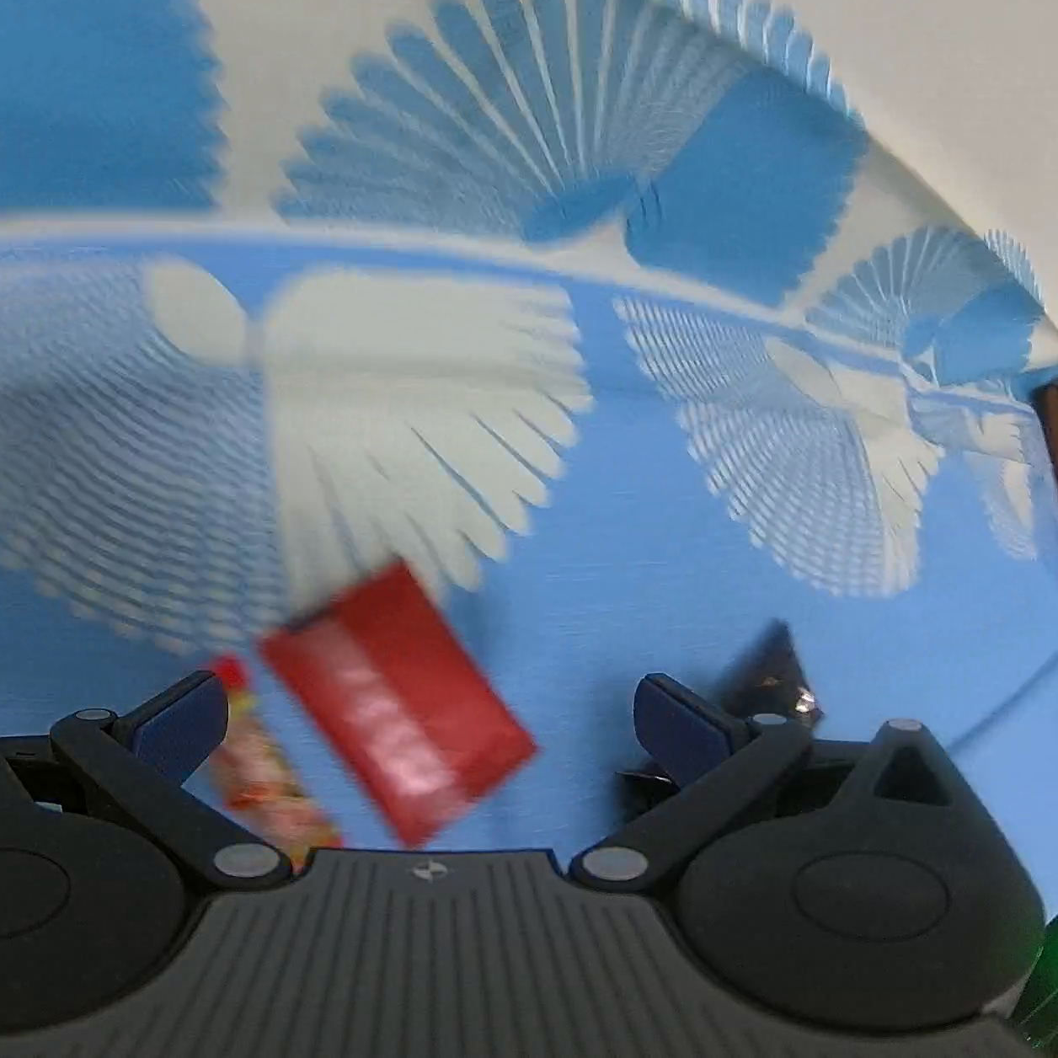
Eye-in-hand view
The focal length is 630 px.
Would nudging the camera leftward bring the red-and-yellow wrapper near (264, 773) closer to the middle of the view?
Yes
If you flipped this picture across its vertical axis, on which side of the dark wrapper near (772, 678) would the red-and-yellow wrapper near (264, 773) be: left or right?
Right
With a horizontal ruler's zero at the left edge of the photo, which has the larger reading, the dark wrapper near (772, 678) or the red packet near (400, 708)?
The dark wrapper
